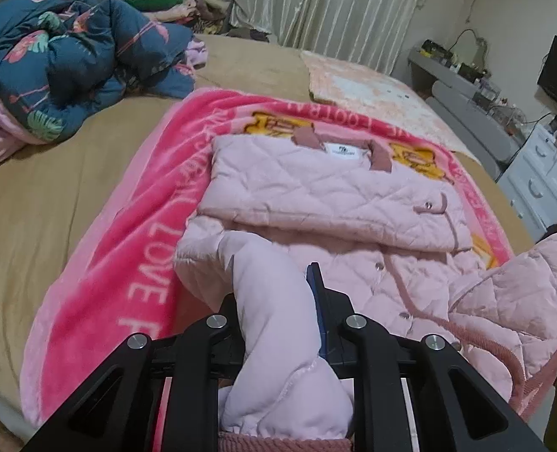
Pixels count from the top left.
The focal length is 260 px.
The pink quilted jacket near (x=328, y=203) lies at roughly 35.4 cm from the camera.
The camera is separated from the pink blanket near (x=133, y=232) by 32.2 cm.
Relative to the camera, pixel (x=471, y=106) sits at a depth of 141.6 cm.
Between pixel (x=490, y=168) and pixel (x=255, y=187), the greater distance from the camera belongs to pixel (x=490, y=168).
